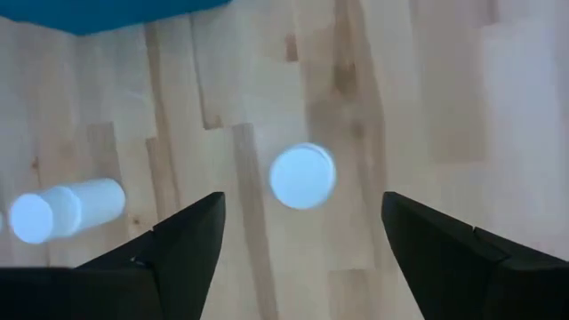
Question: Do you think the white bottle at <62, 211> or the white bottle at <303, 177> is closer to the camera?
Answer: white bottle at <303, 177>

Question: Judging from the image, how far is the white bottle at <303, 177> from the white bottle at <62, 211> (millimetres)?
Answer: 176

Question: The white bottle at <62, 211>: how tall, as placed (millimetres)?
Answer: 71

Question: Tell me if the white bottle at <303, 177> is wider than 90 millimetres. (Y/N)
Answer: N

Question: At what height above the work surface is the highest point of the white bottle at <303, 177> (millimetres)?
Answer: 71

